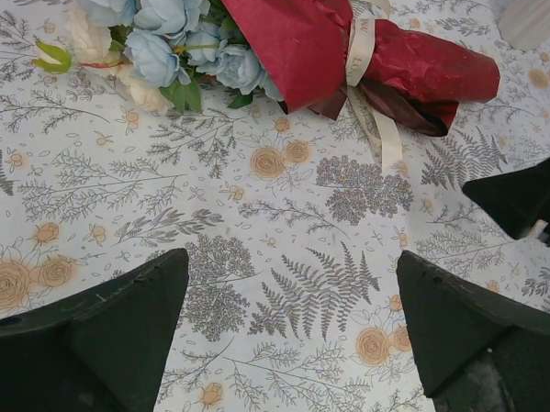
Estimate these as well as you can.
Tell me if the cream ribbon at (380, 128) is further right than the fingers.
A) No
B) Yes
B
Find: distance between gripper tips and the red paper at (419, 75).
A) 35.6 cm
B) 6.8 cm
C) 20.5 cm
D) 11.8 cm
A
